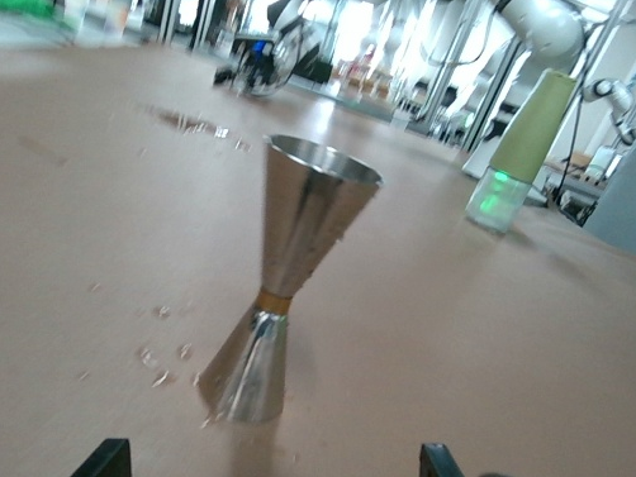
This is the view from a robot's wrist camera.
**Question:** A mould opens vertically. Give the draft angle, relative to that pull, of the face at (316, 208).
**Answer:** 14°

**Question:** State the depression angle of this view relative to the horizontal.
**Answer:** 19°

